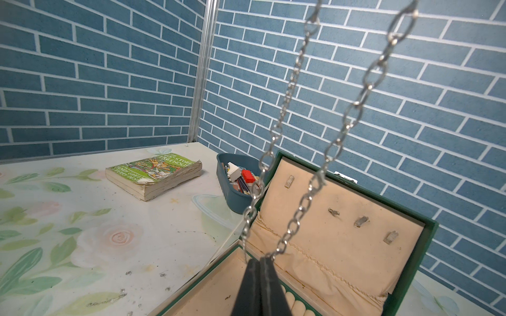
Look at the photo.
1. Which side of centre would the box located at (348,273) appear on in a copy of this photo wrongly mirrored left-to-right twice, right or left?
Right.
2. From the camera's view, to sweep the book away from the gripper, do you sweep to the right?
No.
